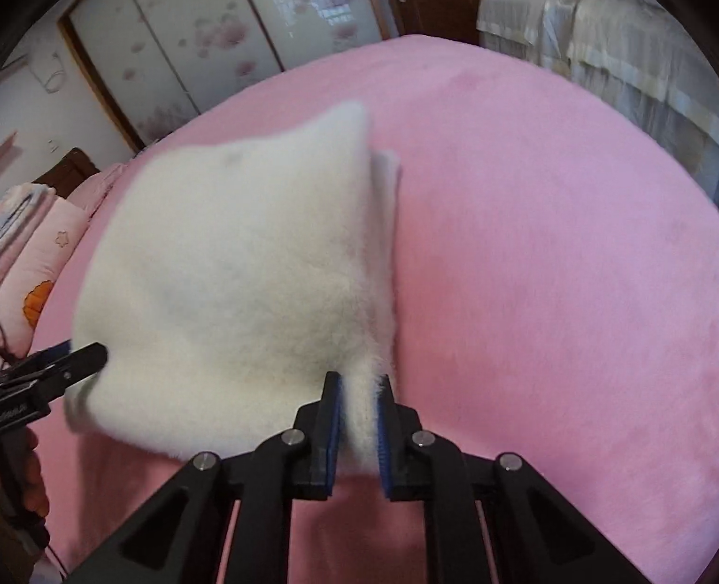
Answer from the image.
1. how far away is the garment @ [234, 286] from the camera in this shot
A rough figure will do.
~136 millimetres.
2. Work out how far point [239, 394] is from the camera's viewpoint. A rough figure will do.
~116 millimetres.
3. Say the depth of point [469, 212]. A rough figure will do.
~174 millimetres.
